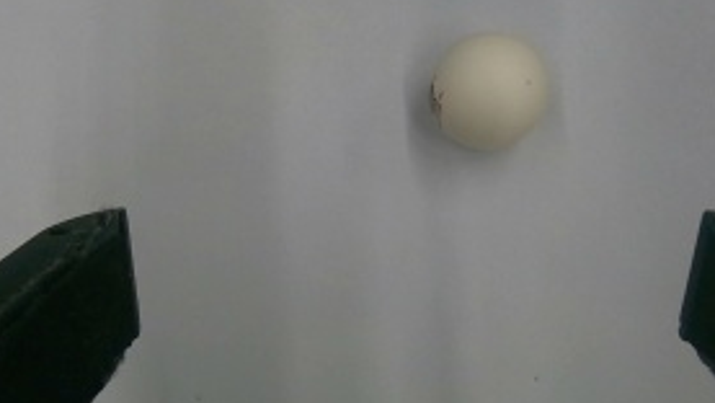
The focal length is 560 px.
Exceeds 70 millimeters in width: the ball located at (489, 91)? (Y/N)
N
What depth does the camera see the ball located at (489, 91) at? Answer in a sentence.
Relative to the camera, the ball located at (489, 91) sits at a depth of 181 millimeters.
